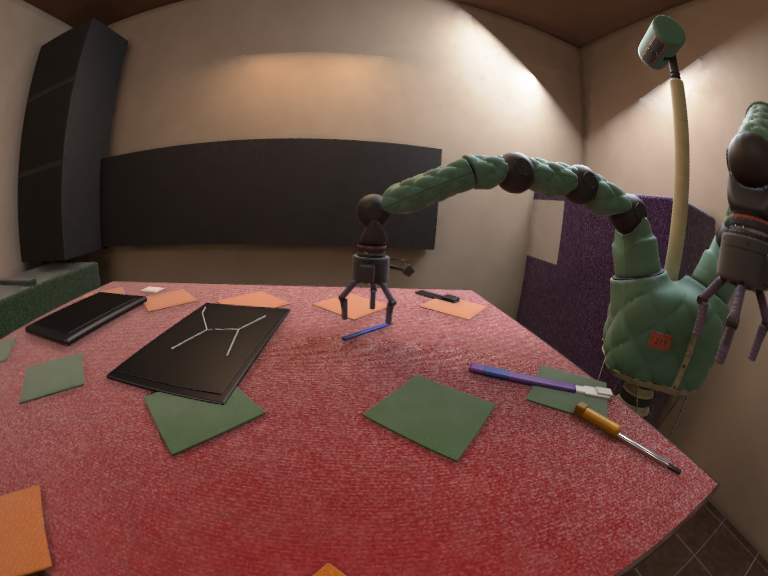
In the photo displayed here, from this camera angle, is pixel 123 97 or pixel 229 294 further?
pixel 123 97

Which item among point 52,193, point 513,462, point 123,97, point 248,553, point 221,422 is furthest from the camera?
point 123,97

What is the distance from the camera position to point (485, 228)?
173.9cm

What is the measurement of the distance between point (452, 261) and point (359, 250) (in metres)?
1.20

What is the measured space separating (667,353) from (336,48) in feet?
6.43

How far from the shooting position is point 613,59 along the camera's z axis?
1191 mm

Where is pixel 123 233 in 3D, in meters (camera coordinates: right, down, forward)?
(-1.537, -0.322, 1.334)

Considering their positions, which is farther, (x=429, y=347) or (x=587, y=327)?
(x=587, y=327)

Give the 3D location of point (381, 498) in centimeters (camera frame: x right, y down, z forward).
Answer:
(-0.3, 22.9, 28.1)

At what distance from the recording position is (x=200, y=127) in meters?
1.34

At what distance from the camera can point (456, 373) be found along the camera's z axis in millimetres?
559

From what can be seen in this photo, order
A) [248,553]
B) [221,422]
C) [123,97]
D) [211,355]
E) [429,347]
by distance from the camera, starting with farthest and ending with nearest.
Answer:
1. [123,97]
2. [429,347]
3. [211,355]
4. [221,422]
5. [248,553]

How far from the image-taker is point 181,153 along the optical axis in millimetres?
1288

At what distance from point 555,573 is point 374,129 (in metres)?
1.76

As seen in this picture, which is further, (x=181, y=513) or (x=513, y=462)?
(x=513, y=462)

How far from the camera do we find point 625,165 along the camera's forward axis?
133.6 centimetres

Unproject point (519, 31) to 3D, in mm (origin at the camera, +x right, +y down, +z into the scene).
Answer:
(904, -1711, 1400)

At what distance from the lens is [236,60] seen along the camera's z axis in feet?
4.14

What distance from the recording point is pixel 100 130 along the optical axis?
110.1 centimetres

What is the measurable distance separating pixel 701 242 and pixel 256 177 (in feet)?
6.96

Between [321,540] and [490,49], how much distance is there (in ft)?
7.31

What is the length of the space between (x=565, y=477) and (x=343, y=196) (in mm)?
1459

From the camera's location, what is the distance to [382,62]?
54.82 inches
